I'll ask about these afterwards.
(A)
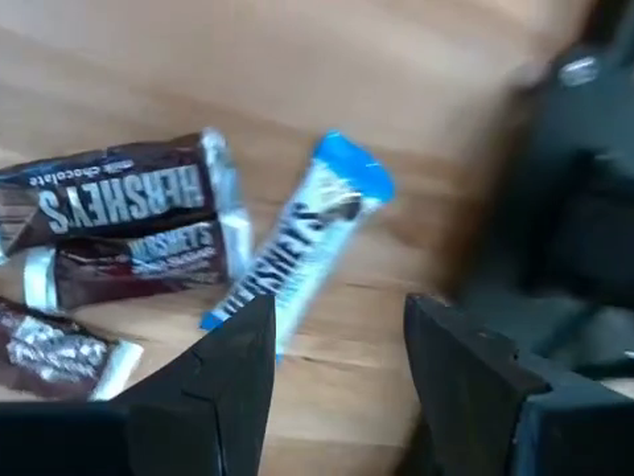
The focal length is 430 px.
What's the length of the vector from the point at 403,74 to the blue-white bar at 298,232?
7.4 cm
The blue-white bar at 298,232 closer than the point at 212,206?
nope
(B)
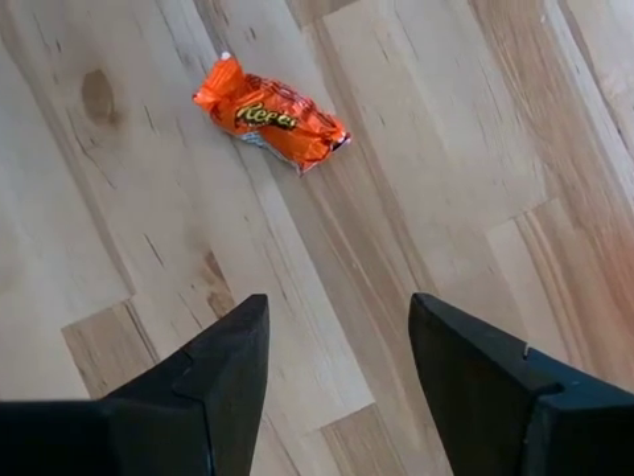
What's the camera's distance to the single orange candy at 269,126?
20.4 cm
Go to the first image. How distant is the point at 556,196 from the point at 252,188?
12.6 cm
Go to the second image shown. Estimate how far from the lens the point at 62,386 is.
21.4 cm
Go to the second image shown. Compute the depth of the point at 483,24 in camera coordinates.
22.8 cm
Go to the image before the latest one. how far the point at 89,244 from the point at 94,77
5.6 cm
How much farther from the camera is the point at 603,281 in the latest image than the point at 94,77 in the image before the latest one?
8.9 cm
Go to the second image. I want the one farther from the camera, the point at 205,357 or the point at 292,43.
the point at 292,43
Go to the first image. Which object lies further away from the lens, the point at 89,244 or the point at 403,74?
the point at 403,74
